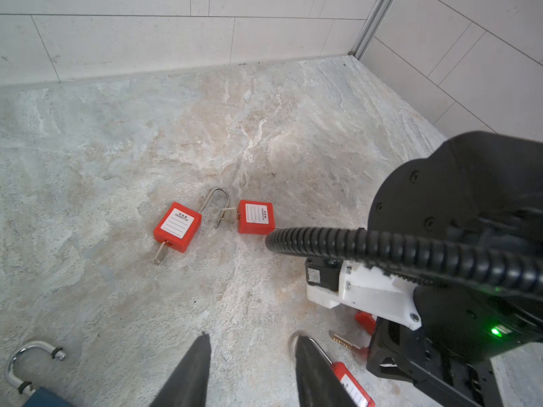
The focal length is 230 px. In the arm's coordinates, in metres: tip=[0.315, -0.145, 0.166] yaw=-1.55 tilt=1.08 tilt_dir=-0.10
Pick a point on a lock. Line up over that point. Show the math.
Lock: at (24, 387)
Spot straight below the gripper: (213, 369)
Error right in the picture ≈ -0.150 m
Error up in the picture ≈ -0.012 m
Picture right, in the arm's axes = (cos(yaw), sin(yaw)) = (cos(-1.55), sin(-1.55)) = (0.021, -1.000)
Picture up, in the arm's axes = (-sin(yaw), cos(yaw)) = (1.000, 0.021)
Move = error right × picture right + error up × picture up = -0.150 × (0.021, -1.000) + (-0.012) × (1.000, 0.021) = (-0.015, 0.150) m
Goal = tip + move = (0.315, -0.145) + (-0.015, 0.150) = (0.300, 0.005) m
Distance to move = √((-0.015)² + 0.150²) = 0.151 m
Lined up before the move (within 0.02 m)? 0.151 ≥ 0.02, so no
